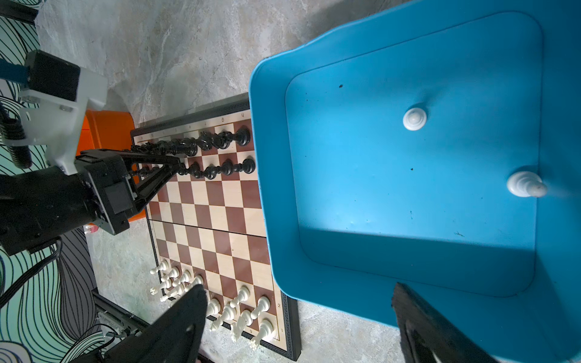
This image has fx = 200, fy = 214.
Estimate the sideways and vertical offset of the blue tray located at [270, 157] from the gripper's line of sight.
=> Lining the jaws up with the blue tray located at [270, 157] requires a translation of 2.3 cm to the left and 2.1 cm up.
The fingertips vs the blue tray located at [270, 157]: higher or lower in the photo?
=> The fingertips are lower in the photo.
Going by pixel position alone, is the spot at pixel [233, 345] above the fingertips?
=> No.
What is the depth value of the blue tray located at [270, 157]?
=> The blue tray located at [270, 157] appears at a camera distance of 18.2 cm.
